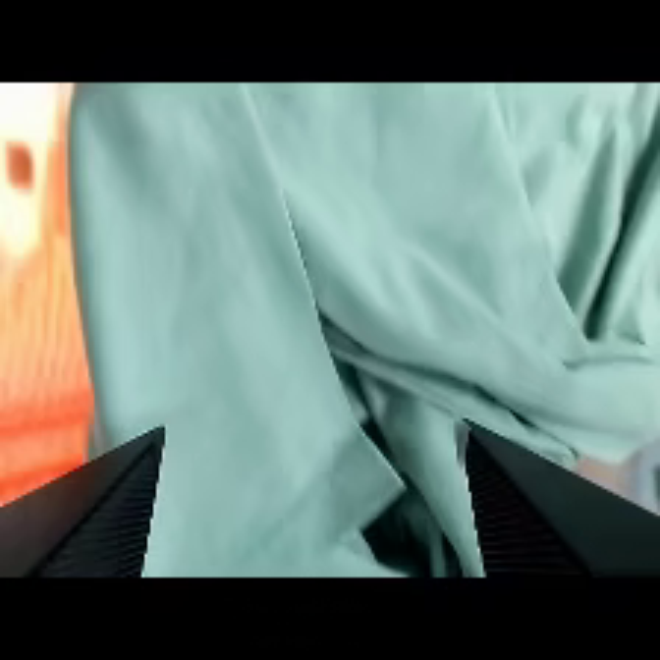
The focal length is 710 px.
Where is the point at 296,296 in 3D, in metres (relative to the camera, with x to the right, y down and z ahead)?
(-0.005, -0.018, 0.285)

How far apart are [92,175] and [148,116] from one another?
2.7 cm

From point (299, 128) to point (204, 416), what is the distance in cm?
11.6

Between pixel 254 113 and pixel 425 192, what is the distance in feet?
0.335

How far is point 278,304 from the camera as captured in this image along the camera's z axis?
281 mm

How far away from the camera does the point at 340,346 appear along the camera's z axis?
0.313 metres

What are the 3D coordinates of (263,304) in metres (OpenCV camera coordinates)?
(-0.017, -0.014, 0.278)

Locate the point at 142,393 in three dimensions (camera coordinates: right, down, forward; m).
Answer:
(-0.058, 0.018, 0.250)

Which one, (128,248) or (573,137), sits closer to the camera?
(128,248)

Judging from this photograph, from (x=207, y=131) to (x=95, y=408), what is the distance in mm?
102

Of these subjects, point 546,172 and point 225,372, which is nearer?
point 225,372

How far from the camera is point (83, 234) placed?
0.724 ft

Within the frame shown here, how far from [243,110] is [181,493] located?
144mm

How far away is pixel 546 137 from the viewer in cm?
38.2

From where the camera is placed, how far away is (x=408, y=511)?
356 mm

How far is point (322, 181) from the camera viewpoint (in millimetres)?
283

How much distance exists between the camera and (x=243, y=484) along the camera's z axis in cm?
28.9

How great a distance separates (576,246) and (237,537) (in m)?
0.268

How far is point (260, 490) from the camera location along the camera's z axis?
0.972 feet

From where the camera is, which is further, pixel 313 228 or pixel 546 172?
pixel 546 172

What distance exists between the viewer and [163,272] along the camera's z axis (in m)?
0.247
